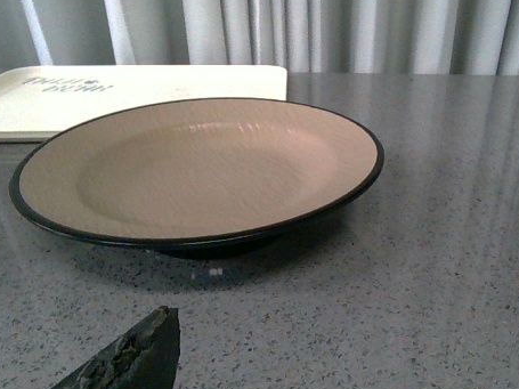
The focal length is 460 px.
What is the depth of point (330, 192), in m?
0.258
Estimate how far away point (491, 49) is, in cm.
68.9
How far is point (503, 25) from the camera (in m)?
0.667
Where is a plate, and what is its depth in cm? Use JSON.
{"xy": [194, 173], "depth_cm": 32.4}
